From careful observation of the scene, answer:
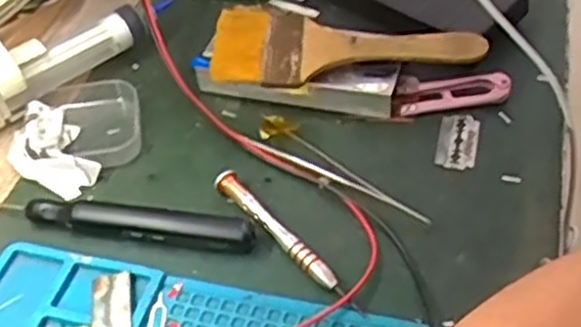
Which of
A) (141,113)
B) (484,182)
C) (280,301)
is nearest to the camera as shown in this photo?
(280,301)

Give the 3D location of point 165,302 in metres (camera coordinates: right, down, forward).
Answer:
(-0.062, 0.069, 0.378)

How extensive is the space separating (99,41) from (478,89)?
0.791 ft

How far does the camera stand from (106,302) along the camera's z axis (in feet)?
1.23

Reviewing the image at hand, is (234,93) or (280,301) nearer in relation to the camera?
(280,301)

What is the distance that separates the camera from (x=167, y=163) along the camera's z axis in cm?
44.7

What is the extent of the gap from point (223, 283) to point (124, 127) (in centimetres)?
13.6

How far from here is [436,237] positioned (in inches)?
15.40

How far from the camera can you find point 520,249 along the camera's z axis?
382mm

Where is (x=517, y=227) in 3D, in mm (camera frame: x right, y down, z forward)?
(121, 34, 392)

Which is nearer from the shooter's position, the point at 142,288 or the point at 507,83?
the point at 142,288

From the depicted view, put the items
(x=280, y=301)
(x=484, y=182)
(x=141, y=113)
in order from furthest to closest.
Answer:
(x=141, y=113), (x=484, y=182), (x=280, y=301)

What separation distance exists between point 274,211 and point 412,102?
12.2 cm

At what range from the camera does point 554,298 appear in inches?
11.44

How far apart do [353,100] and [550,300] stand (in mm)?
198

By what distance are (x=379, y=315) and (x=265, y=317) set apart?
0.06 m

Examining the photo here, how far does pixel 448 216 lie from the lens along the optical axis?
39.9 cm

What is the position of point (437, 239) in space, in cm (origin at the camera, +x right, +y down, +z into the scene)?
(7.7, 4.0, 39.0)

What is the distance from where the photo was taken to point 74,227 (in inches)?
16.17

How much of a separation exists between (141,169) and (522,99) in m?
0.23

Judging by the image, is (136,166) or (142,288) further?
(136,166)

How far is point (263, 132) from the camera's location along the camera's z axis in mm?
454

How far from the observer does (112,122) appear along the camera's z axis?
0.47 meters
